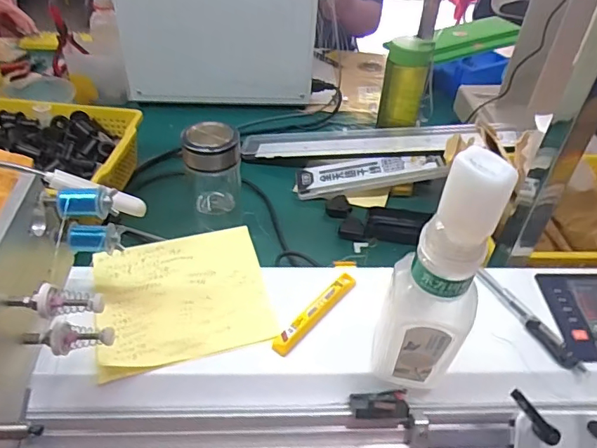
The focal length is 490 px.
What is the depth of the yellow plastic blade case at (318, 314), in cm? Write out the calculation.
Endpoints: (351, 275), (275, 352)
True size ≈ 9.6 cm
Size in pixels = √((351 - 275)² + (352 - 275)²) = 108 px
Depth = focal length · true size / size in pixels = 490 · 9.6 / 108 = 43.6 cm
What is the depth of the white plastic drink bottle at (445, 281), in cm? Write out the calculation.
Endpoints: (481, 146), (405, 386)
True size ≈ 17.2 cm
Size in pixels = √((481 - 405)² + (386 - 146)²) = 252 px
Depth = focal length · true size / size in pixels = 490 · 17.2 / 252 = 33.4 cm
